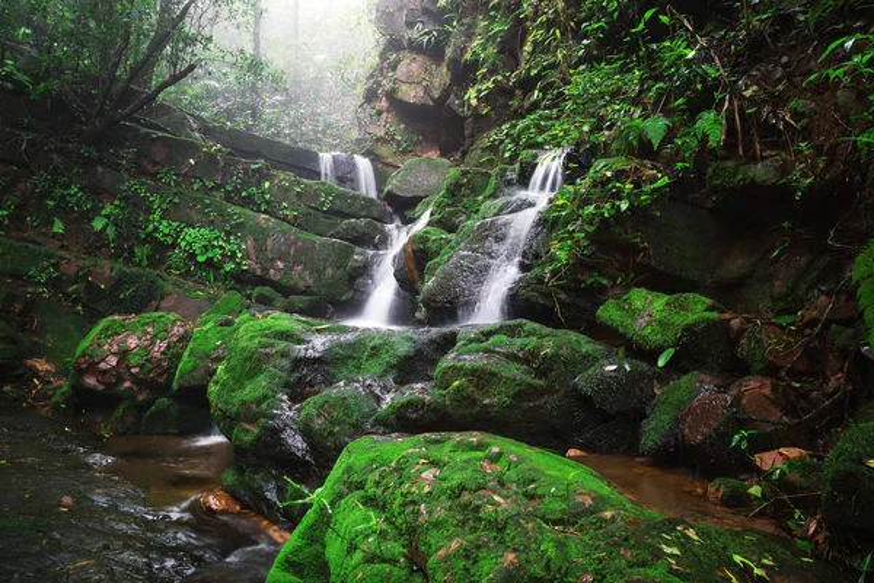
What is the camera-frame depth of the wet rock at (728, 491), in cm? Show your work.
Edges: (706, 489), (750, 499)
True span across the view ≈ 28.4 cm
Span in pixels = √((750 - 706)² + (499 - 489)²) = 45 px
Focal length ≈ 480 px
Depth = focal length × true span / span in pixels = 480 × 28.4 / 45 = 302.9 cm
